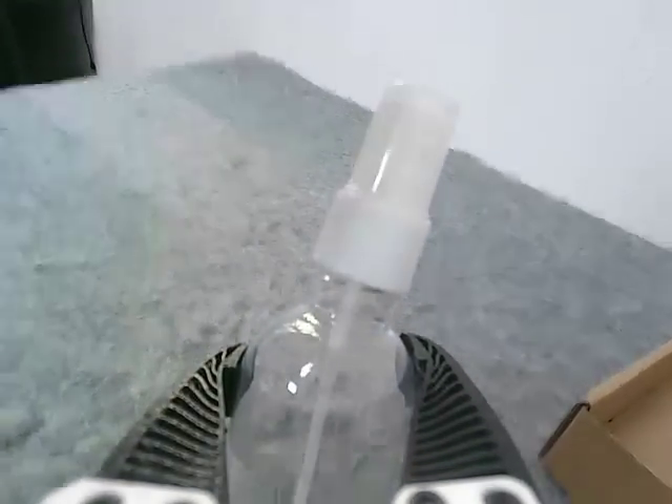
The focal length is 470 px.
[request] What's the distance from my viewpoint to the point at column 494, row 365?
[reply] 0.328 m
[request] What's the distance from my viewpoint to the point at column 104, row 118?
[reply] 0.480 m
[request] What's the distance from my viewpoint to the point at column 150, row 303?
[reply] 0.271 m
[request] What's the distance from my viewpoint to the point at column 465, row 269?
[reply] 0.407 m
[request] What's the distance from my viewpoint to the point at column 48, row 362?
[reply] 0.237 m
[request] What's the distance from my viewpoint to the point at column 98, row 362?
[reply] 0.239 m
